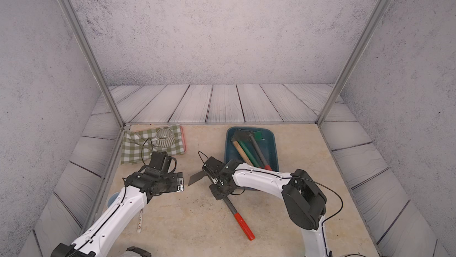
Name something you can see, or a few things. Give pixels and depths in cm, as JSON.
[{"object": "striped ceramic cup", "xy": [165, 138], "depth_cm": 106.2}]
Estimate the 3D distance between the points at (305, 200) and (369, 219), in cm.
61.6
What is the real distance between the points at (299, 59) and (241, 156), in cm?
52.7
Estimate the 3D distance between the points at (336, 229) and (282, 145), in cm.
44.9
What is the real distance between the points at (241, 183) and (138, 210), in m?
0.301
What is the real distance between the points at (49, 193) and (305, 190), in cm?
81.6
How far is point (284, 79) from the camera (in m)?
1.061
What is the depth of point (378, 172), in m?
0.845
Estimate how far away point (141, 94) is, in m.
1.125
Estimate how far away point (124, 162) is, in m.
1.040
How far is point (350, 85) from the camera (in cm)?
100.3
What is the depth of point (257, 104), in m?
1.184
